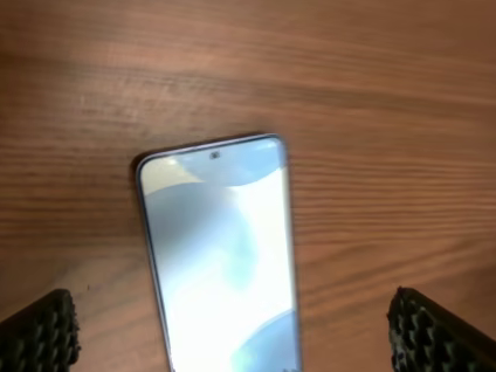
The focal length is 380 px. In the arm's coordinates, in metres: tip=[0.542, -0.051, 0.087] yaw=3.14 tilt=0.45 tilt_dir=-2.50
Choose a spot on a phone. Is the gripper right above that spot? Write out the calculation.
Phone: pixel (211, 185)
Going straight down, the gripper lands at: (151, 214)
Error right in the picture ≈ 0.028 m
Error up in the picture ≈ 0.012 m
Picture right, in the arm's axes = (cos(yaw), sin(yaw)) = (cos(3.14), sin(3.14)) = (-1.000, 0.002)
Picture up, in the arm's axes = (-sin(yaw), cos(yaw)) = (-0.002, -1.000)
Move = error right × picture right + error up × picture up = 0.028 × (-1.000, 0.002) + 0.012 × (-0.002, -1.000) = (-0.028, -0.012) m
New position = tip + move = (0.542, -0.051) + (-0.028, -0.012) = (0.514, -0.063) m
Length of the move = √((-0.028)² + (-0.012)²) = 0.030 m
Lined up (within 0.02 m)? 0.030 ≥ 0.02, so no
